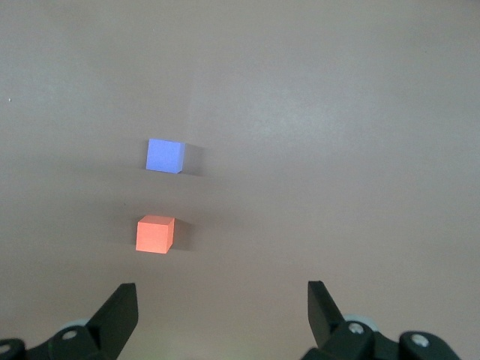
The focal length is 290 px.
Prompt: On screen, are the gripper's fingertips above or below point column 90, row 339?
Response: above

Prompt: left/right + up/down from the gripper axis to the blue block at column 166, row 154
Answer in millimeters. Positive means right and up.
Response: -131, 66

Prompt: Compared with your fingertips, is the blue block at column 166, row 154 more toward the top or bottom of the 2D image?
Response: top

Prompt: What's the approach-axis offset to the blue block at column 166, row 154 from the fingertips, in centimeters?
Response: 40.4

